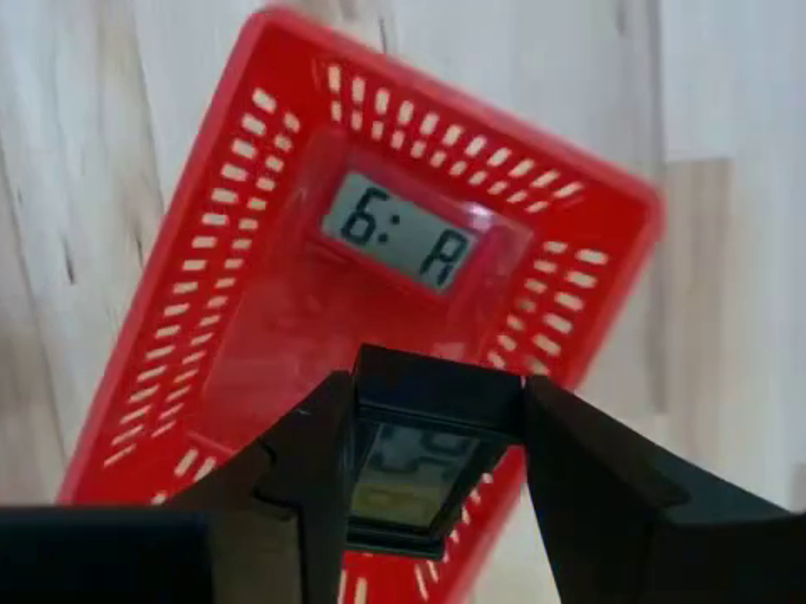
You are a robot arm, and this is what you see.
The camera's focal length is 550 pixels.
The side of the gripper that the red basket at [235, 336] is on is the left.
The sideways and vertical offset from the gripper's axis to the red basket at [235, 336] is 6.5 cm to the left and 2.4 cm down.
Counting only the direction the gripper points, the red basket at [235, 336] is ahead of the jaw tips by 8.4 cm.
